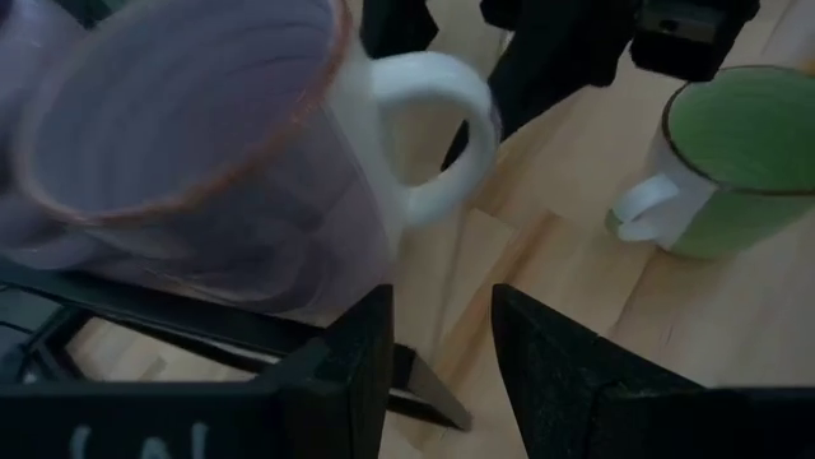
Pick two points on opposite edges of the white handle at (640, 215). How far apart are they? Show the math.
Physical size ≈ 4.4 cm
Opposite edges: (619, 237), (673, 183)
Size in the image = √((673 − 619)² + (237 − 183)²) = 76 px
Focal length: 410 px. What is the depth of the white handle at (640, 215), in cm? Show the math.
Distance from the camera = focal length × physical size / size in the image = 410 × 4.4 / 76 = 23.7 cm
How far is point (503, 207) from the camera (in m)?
0.339
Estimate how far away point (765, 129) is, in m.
0.237
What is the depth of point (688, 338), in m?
0.263
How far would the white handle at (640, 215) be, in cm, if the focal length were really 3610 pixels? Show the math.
Distance from the camera = focal length × physical size / size in the image = 3610 × 4.4 / 76 = 209.0 cm
